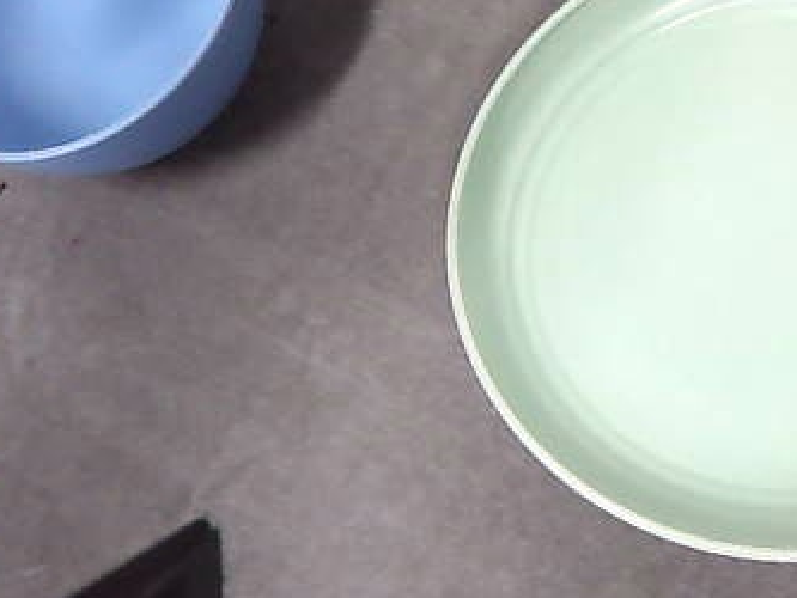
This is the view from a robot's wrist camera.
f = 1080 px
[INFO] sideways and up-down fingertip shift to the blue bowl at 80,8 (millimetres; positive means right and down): (-172, -23)
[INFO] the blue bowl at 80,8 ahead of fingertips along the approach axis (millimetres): 329
